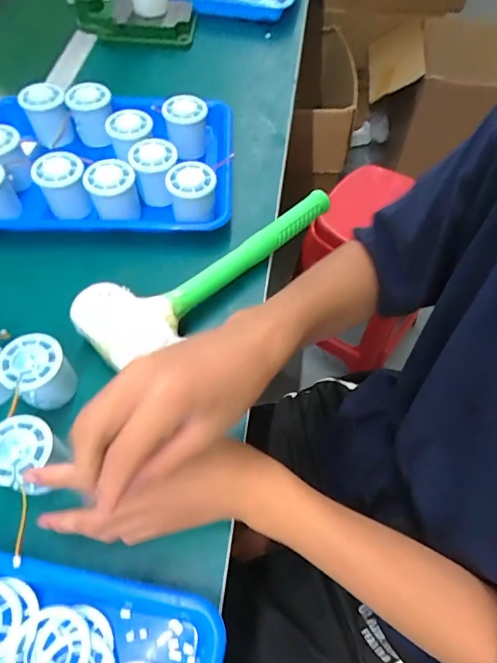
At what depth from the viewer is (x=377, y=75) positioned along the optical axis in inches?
52.09

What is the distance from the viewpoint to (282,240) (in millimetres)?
507

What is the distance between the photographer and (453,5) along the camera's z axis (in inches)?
55.37

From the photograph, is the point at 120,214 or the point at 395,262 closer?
the point at 395,262

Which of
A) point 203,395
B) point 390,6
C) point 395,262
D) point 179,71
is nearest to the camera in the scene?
point 203,395

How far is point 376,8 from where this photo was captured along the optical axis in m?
1.37

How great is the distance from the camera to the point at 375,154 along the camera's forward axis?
1635 millimetres

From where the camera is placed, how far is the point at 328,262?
39.9 centimetres

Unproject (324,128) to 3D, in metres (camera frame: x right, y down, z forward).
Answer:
(0.207, -0.546, 1.217)

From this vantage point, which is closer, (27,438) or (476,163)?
(476,163)

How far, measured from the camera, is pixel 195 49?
0.76 metres

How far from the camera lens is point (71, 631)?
0.946 feet

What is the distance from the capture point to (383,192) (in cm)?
107.5

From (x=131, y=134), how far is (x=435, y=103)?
1.20 metres

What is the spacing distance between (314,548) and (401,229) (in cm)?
27.5

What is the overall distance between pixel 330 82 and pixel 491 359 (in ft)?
4.70

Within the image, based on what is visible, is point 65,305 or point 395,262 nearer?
point 395,262

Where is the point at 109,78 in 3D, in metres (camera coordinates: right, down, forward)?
(-0.235, -0.419, 0.759)

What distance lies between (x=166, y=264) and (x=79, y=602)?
0.39 m

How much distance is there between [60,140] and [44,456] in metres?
0.47

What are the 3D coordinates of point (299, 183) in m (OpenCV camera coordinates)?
(0.154, -0.437, 1.326)

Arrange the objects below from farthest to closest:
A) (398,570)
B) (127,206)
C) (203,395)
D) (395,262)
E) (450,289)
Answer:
(127,206) → (395,262) → (450,289) → (398,570) → (203,395)

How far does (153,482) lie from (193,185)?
1.162 feet
